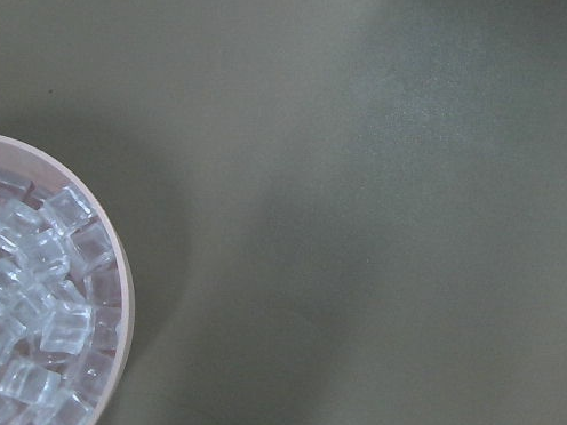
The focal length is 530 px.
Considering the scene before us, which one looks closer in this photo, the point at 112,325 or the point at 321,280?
the point at 112,325

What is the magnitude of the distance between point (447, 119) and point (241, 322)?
0.673 ft

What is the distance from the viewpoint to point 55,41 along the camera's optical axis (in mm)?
401

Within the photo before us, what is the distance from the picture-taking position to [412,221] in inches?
14.49

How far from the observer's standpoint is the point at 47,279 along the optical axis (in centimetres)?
31.0

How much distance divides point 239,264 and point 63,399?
136 mm

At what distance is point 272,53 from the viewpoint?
15.56 inches

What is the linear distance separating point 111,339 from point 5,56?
0.796 feet

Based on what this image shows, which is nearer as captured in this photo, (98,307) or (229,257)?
(98,307)

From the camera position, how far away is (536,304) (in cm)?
35.5

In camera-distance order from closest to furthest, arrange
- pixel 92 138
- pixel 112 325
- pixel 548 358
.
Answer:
pixel 112 325, pixel 548 358, pixel 92 138

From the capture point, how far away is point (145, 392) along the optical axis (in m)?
0.350

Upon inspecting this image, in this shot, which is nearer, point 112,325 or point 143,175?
point 112,325

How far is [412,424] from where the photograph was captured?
1.123 feet

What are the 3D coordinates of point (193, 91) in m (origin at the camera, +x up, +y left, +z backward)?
(0.089, 0.066, -0.390)

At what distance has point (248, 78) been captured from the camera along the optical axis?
392 mm

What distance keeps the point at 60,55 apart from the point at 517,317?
1.243 feet

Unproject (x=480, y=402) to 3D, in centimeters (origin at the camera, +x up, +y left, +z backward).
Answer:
(-12.4, -12.8, -34.4)

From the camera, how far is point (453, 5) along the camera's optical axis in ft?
1.312

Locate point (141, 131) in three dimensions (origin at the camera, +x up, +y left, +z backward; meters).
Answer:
(0.059, 0.104, -0.386)

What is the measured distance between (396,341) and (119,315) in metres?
0.179

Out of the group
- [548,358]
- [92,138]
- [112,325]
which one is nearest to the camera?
[112,325]

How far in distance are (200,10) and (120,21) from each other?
62 mm
